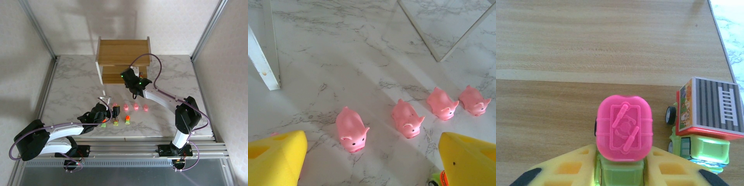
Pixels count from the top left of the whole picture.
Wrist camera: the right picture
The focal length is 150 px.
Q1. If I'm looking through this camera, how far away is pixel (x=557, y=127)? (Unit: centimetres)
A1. About 10.8 cm

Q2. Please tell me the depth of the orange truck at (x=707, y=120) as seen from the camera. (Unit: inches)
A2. About 3.0 in

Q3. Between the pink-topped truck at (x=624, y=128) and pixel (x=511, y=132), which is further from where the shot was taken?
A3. Pixel (x=511, y=132)

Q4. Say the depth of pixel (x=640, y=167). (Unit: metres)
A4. About 0.068 m

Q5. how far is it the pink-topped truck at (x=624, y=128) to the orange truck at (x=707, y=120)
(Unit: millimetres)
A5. About 43 mm

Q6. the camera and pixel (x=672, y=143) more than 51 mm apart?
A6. Yes

